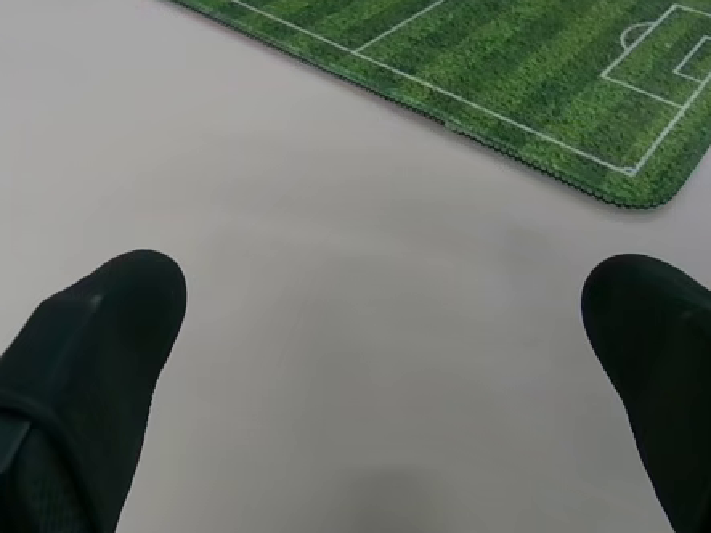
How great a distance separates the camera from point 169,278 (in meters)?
0.098

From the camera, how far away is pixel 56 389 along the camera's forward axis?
64mm

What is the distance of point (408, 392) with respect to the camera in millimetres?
127

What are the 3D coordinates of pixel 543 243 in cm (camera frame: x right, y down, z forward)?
(4.6, -0.6, 15.7)

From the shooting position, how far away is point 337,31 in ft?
0.746

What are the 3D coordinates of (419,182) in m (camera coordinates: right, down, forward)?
(0.017, -0.023, 0.172)

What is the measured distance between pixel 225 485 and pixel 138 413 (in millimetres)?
32

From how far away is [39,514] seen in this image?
2.40 inches

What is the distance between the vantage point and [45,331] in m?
0.070

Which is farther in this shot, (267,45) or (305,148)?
(267,45)

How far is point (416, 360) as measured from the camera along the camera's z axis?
13.2 cm

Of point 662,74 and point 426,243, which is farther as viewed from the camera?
point 662,74

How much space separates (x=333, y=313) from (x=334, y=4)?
0.152m

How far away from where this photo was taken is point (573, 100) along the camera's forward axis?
0.197 meters

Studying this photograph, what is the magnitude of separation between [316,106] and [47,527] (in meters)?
0.154

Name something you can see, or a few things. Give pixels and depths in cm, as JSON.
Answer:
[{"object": "mat", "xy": [499, 15], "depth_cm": 23.6}]

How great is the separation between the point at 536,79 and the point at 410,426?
13.2 centimetres

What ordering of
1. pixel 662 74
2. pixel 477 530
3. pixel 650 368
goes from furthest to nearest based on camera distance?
pixel 662 74 → pixel 477 530 → pixel 650 368
